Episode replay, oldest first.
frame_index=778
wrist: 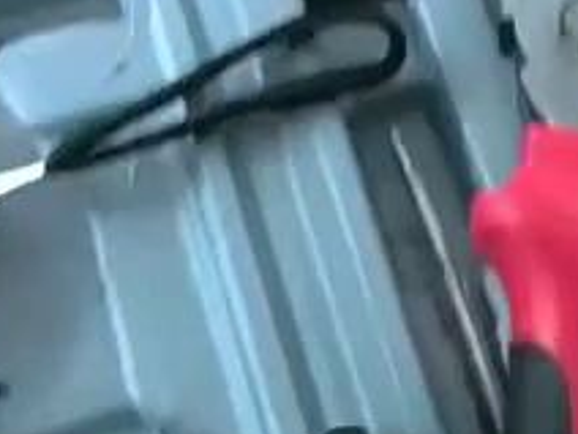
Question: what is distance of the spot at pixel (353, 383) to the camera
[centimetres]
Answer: 10.8

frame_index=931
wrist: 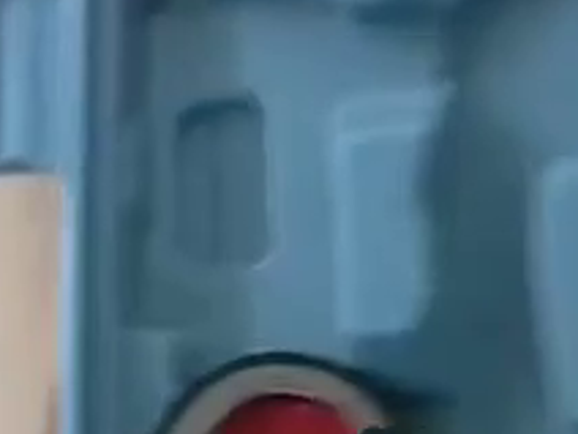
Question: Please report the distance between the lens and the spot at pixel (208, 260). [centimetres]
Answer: 16.4

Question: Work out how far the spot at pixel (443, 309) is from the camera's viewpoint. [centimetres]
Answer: 14.9

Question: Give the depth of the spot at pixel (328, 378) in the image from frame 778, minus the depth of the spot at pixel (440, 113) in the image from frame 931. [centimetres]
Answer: -5.2

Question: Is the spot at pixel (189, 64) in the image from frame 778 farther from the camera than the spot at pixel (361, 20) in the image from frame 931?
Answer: No

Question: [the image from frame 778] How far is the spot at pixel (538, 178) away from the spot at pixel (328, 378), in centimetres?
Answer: 3.6

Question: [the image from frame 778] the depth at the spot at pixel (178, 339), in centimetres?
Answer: 12.0

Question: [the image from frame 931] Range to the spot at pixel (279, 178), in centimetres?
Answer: 16.6

